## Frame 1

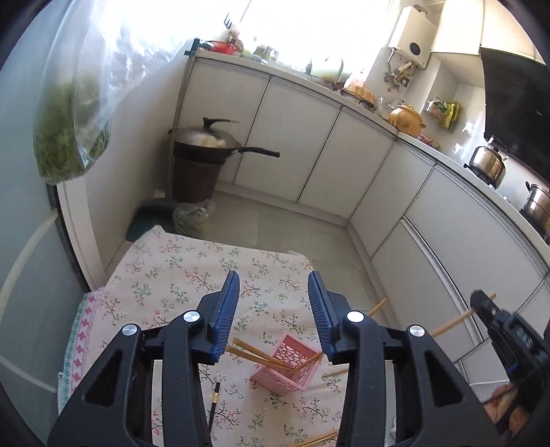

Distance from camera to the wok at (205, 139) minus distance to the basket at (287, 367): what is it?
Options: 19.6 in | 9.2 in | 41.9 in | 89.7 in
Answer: 19.6 in
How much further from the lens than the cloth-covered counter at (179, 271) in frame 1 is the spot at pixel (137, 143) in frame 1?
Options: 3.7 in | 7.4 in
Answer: 7.4 in
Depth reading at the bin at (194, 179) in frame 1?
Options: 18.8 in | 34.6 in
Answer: 34.6 in
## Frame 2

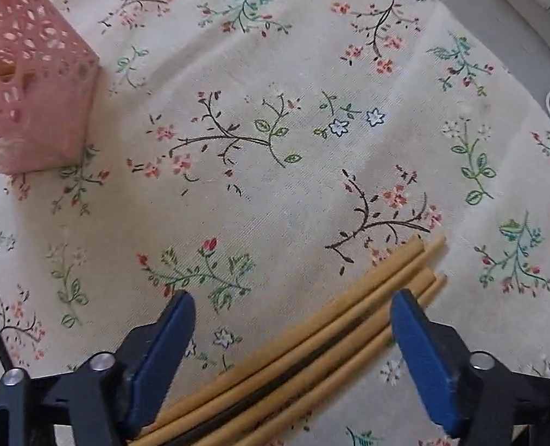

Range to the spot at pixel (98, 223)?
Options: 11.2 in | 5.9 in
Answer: 5.9 in
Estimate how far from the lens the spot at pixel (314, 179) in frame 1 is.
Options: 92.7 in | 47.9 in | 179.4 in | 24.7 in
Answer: 47.9 in
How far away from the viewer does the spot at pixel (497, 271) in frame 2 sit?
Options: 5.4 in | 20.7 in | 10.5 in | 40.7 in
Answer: 5.4 in
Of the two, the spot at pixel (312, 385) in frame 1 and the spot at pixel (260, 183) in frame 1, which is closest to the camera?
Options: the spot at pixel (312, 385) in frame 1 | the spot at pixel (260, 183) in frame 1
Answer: the spot at pixel (312, 385) in frame 1
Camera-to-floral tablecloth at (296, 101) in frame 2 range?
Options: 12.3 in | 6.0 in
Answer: 6.0 in
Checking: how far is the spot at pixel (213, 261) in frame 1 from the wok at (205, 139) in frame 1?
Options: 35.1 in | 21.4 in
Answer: 21.4 in
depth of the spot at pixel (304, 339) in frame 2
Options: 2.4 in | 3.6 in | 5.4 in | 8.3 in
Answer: 5.4 in
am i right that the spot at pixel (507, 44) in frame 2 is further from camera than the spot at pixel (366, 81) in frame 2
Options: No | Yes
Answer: Yes
